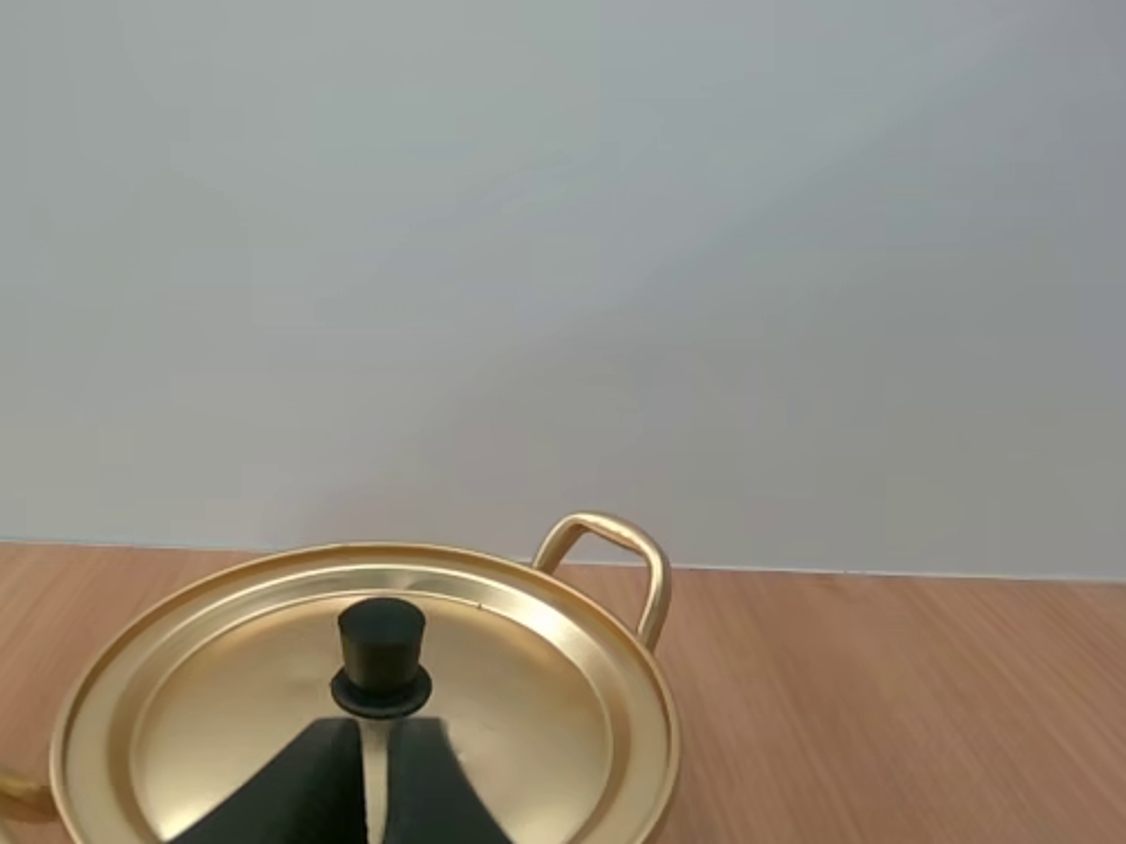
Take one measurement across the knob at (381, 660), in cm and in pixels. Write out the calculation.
True span ≈ 3.2 cm
Edge pixels: (381, 598), (381, 719)
Span in pixels = 719 − 598 = 121 px
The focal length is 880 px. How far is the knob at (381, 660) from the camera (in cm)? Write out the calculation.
Depth = focal length × true span / span in pixels = 880 × 3.2 / 121 = 23.3 cm
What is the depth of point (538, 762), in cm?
23.6
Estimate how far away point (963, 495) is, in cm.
43.2
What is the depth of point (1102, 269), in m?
0.375
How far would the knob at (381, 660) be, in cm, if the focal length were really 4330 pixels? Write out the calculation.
Depth = focal length × true span / span in pixels = 4330 × 3.2 / 121 = 114.5 cm
